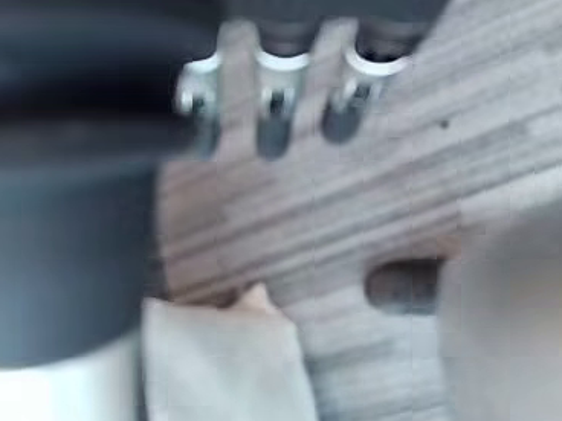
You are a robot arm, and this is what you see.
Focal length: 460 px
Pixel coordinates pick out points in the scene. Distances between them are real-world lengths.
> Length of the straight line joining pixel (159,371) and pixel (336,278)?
30.8 cm.
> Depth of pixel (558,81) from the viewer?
58.9 cm.
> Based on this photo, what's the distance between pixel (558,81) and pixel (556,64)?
2.0 cm.
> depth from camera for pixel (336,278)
58.9 cm.
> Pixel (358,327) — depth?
56.9 cm.
